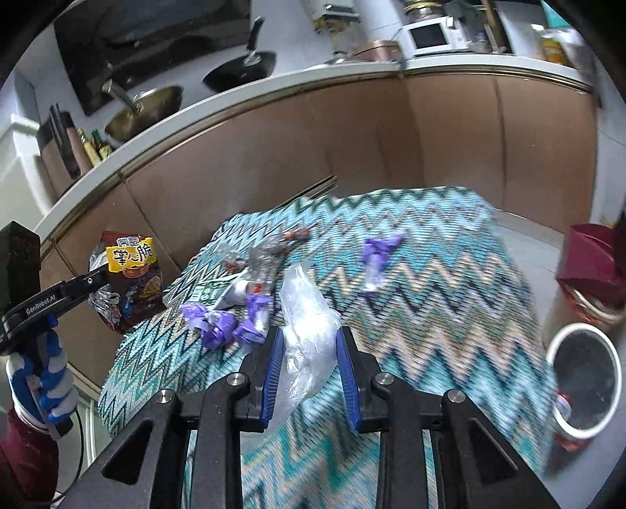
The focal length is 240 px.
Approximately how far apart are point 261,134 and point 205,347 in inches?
22.23

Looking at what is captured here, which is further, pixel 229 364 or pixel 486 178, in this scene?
pixel 486 178

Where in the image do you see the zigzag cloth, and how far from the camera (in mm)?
[430, 273], 261 mm

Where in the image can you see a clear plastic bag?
(307, 325)

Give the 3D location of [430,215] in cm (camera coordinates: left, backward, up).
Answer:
(-19.7, -34.8, 9.2)

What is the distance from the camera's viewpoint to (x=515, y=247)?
2.473 ft

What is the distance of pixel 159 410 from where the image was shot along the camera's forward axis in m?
0.056

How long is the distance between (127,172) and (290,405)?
1.993 ft

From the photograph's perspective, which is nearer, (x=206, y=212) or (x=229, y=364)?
(x=229, y=364)

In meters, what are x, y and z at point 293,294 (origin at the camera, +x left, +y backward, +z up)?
(0.010, -0.149, -0.014)

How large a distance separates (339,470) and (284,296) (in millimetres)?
147

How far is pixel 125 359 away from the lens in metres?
0.319

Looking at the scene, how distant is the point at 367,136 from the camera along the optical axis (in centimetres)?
79.7

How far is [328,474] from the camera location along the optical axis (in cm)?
14.1

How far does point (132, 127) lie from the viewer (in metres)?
0.526

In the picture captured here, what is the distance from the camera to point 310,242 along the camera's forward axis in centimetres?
40.5

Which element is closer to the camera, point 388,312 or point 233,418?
point 233,418

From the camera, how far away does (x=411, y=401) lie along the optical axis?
6.3cm

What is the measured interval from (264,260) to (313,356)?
240 millimetres

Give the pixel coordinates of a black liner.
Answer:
(583, 376)

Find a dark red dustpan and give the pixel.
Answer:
(591,258)
